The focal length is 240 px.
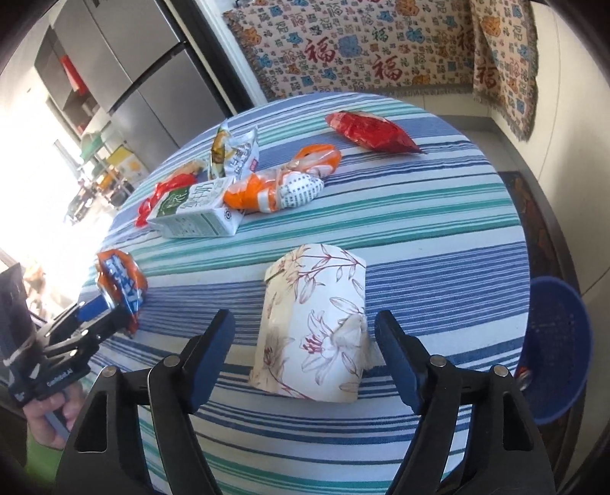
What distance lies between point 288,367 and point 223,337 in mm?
33

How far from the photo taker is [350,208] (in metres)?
0.19

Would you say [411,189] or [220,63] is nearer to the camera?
[411,189]

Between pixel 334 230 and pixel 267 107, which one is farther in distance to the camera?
pixel 267 107

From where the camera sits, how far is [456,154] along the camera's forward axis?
0.18 m

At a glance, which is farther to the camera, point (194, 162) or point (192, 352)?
point (194, 162)

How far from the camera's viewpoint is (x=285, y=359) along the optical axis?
10.0cm

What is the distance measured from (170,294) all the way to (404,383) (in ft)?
0.70

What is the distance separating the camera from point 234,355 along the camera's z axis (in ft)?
0.48

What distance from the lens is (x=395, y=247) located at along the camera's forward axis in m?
0.15

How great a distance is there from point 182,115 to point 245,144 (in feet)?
3.47

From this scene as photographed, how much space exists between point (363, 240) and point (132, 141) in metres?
1.63

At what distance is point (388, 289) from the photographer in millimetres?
138

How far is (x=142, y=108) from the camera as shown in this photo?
0.88 metres

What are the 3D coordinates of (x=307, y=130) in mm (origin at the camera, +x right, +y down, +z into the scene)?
(7, -167, 292)

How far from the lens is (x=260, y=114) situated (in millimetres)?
399

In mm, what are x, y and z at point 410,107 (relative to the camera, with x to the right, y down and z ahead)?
(151, -202, 258)
